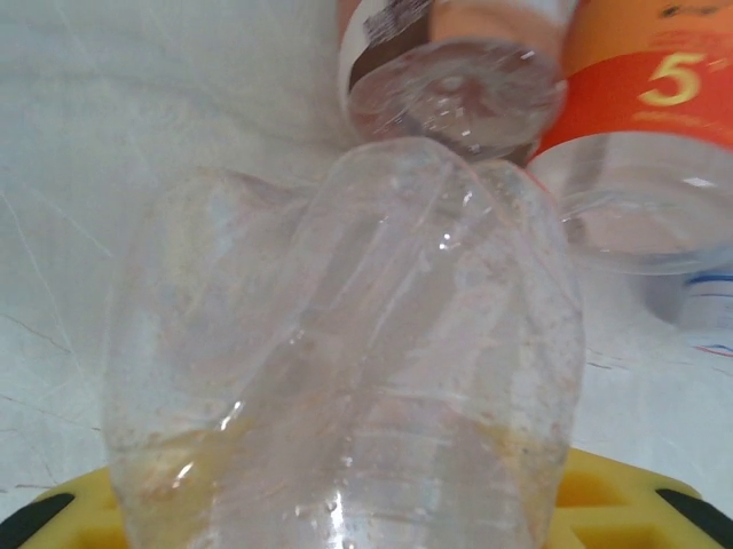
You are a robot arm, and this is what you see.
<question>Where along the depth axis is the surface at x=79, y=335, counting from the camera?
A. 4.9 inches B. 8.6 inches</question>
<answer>A.</answer>
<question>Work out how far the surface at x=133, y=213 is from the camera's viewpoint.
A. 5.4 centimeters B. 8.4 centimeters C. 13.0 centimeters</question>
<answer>C.</answer>
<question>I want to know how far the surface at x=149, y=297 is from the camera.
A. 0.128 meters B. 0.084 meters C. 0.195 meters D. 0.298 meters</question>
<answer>A.</answer>
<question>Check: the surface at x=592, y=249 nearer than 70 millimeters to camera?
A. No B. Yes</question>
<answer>A.</answer>
